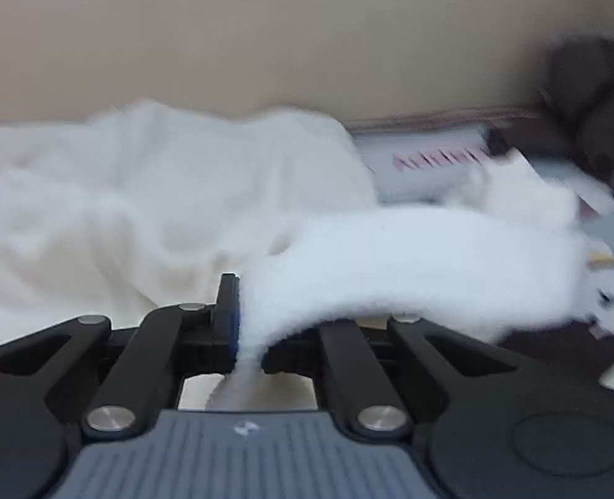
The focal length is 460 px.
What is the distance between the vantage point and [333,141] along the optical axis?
0.53 meters

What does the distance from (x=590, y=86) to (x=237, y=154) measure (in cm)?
51.6

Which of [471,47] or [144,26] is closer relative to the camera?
[144,26]

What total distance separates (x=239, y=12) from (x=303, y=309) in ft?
1.40

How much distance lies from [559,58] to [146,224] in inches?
24.89

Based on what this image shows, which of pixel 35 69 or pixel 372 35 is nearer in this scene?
pixel 35 69

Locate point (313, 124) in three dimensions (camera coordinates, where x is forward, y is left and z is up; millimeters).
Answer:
(541, -10, 149)

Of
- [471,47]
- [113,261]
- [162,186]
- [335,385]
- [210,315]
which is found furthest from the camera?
[471,47]

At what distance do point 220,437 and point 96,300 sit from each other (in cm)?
30.6

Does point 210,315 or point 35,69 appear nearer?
point 210,315

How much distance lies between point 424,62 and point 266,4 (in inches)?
8.87

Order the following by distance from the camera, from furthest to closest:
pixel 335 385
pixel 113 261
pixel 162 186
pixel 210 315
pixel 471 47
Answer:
pixel 471 47, pixel 162 186, pixel 113 261, pixel 210 315, pixel 335 385

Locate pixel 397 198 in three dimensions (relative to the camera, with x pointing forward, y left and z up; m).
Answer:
(0.456, -0.091, 0.050)

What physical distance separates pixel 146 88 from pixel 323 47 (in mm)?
206

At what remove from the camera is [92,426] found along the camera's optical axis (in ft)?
0.20

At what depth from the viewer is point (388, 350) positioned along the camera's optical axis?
10.1 centimetres

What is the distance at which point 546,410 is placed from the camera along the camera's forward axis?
0.218 ft

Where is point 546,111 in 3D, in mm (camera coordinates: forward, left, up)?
(647, -389, 207)

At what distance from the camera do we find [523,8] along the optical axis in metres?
0.56

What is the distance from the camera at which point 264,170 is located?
484mm

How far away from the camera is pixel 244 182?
466 millimetres

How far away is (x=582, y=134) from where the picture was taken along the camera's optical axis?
570 millimetres

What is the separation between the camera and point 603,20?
62.3cm
